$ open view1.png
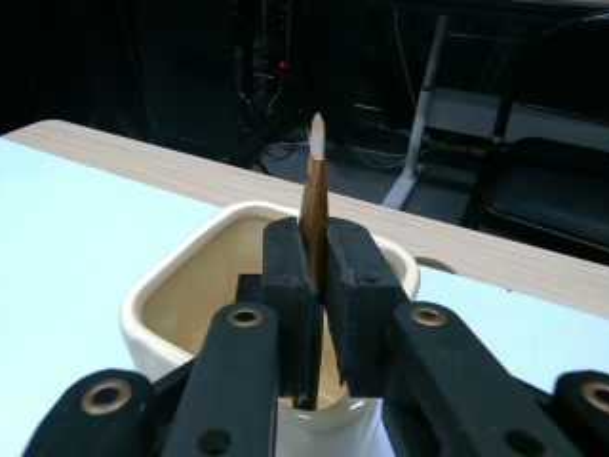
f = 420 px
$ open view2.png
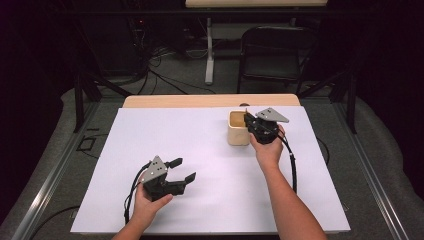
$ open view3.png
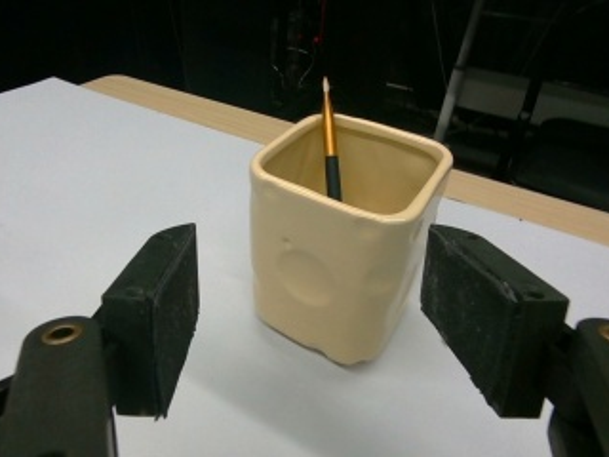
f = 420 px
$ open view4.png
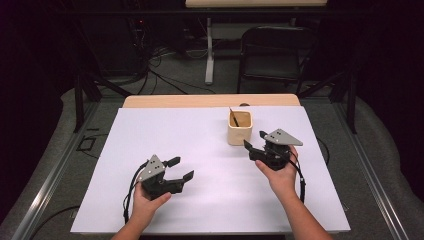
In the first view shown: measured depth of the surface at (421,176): 174 cm
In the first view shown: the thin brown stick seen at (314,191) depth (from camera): 10 cm
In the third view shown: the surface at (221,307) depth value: 26 cm
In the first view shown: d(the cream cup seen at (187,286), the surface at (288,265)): 8 cm
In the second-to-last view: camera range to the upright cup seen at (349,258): 18 cm
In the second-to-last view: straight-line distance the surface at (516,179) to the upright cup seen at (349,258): 83 cm
